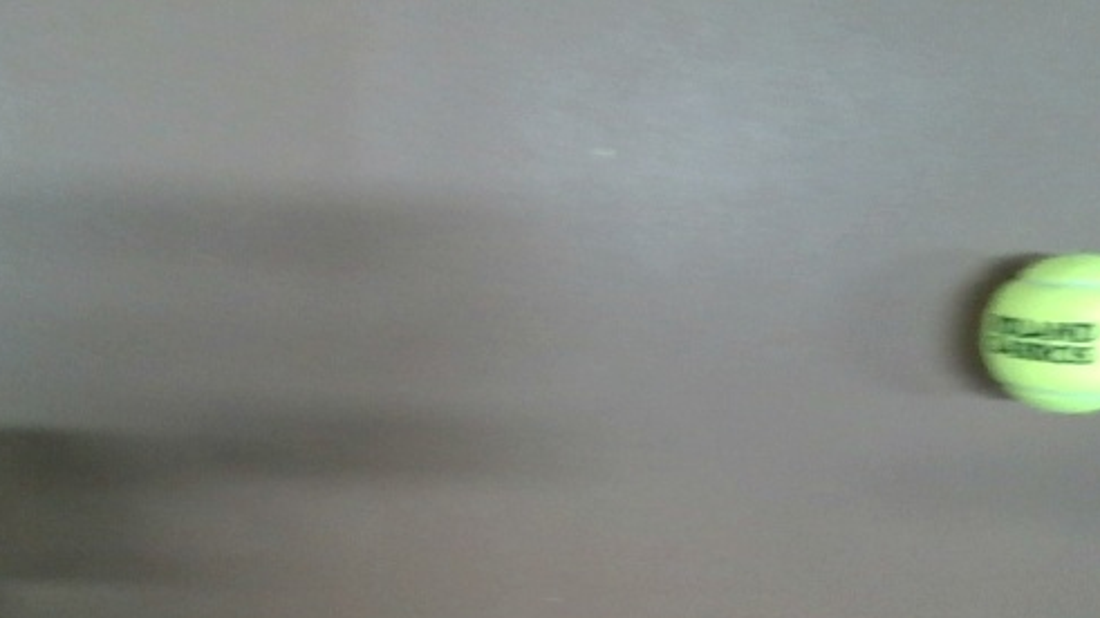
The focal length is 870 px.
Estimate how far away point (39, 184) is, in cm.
38.0
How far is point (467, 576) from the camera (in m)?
0.43
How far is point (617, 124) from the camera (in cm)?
37.8
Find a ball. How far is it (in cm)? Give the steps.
Location: (1078, 332)
Edge pixels: (1077, 254), (1077, 413)
Apparent size = 413 − 254 = 159 px
True size ≈ 6.7 cm
Distance = focal length × true size ÷ apparent size = 870 × 6.7 ÷ 159 = 36.7 cm
